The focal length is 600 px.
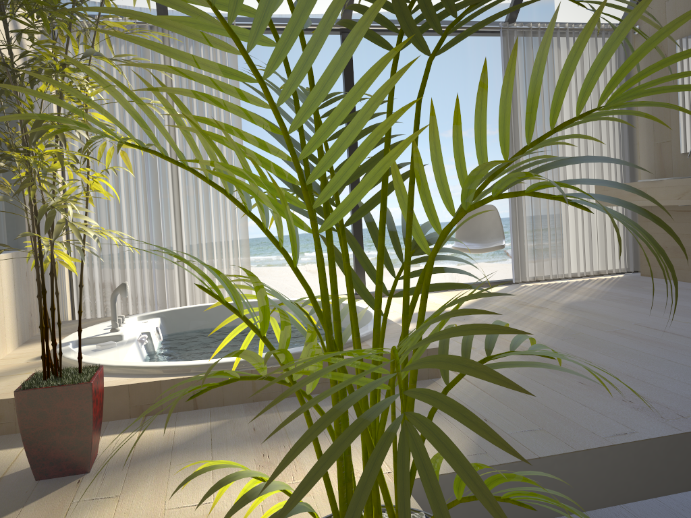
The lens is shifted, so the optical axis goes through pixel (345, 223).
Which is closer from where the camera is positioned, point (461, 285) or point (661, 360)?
point (461, 285)

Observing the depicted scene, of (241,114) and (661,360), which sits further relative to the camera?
(661,360)

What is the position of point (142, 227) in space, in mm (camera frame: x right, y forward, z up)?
(-1407, 4130, -31)

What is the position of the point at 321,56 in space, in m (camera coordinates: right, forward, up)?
(-0.60, 14.86, 4.14)

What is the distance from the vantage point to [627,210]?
5.03 m

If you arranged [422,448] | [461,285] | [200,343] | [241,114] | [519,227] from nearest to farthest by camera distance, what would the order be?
1. [422,448]
2. [241,114]
3. [461,285]
4. [200,343]
5. [519,227]

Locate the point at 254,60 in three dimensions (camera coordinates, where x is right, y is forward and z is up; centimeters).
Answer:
(-223, 1456, 397)

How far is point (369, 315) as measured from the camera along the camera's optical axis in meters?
3.15

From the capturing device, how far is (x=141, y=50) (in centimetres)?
415

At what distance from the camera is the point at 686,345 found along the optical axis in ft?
8.87

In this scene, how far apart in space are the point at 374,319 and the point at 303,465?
98 cm

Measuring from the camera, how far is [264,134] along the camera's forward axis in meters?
14.6

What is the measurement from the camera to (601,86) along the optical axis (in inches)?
195

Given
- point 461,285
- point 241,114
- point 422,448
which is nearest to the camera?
point 422,448

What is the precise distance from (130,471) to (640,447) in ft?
4.77

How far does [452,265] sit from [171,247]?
1167 centimetres

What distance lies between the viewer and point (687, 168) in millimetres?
4596

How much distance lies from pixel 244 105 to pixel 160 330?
1175 centimetres

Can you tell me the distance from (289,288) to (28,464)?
42.9 feet

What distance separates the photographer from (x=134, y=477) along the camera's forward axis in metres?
1.66

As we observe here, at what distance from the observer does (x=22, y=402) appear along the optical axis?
164cm

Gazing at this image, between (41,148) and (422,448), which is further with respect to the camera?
(41,148)

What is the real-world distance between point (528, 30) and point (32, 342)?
13.5 ft
